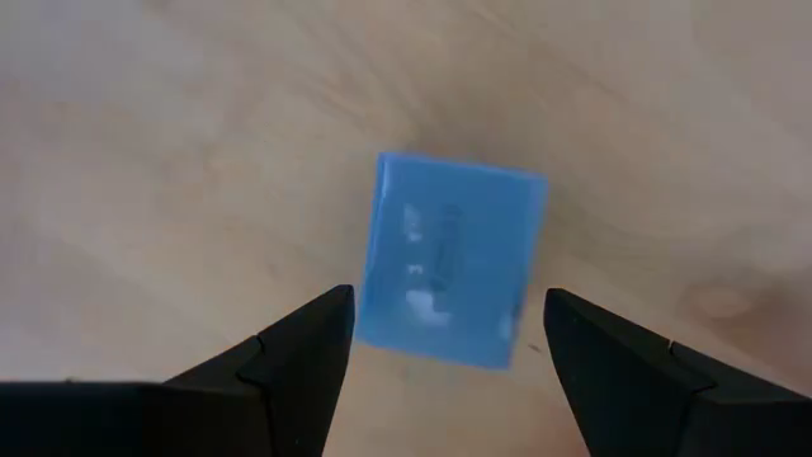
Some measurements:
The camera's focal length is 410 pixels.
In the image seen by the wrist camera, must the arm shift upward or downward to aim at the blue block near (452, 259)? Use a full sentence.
From the wrist cam's viewpoint, getting the tool on the blue block near (452, 259) means going up.
